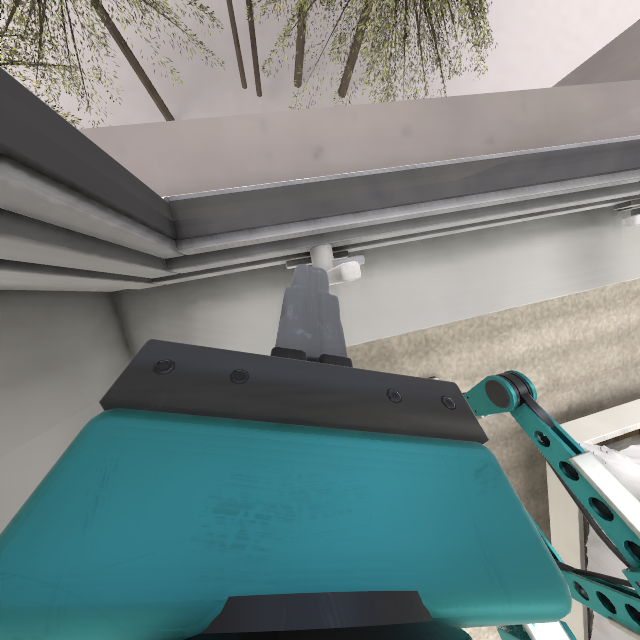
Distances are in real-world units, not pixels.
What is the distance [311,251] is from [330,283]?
5.3 cm

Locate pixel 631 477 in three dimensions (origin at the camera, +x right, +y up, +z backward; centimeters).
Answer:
(77.3, -39.1, -57.9)

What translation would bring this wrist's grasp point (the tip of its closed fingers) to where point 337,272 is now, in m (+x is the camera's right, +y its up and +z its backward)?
(0.020, 0.009, -0.004)

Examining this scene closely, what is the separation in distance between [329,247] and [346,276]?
84 mm

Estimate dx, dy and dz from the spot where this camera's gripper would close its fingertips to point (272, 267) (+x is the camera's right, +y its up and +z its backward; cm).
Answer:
(-5.1, 4.3, -14.1)

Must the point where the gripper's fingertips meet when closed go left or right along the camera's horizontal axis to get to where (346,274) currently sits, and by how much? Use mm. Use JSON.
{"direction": "right", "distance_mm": 25}

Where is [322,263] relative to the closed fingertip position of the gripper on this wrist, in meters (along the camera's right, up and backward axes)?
(0.010, 0.031, -0.068)

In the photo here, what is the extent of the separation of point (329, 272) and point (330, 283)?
10mm

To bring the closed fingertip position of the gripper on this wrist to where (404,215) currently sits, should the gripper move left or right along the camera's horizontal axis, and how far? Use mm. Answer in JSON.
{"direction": "right", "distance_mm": 84}

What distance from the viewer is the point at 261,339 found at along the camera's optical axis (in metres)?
0.299

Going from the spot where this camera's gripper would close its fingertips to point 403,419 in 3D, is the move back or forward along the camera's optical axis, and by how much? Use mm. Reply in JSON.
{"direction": "back", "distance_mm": 90}

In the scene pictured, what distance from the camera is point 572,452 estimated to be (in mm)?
373

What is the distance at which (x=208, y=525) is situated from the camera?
0.037 metres

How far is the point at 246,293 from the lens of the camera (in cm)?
29.0

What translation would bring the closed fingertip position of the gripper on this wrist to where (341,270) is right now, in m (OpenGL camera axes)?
(0.022, 0.009, 0.003)

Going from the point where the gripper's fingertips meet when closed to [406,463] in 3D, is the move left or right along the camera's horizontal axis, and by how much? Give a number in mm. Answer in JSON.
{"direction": "right", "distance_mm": 27}

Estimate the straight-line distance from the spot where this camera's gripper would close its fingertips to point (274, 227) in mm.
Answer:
74

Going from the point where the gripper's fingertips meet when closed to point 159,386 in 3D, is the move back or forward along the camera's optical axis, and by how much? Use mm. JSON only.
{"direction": "back", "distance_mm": 99}

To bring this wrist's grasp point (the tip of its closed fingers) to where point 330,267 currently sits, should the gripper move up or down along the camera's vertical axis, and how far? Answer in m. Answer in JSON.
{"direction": "up", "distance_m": 0.027}

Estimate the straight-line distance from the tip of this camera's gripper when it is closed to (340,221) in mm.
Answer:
83
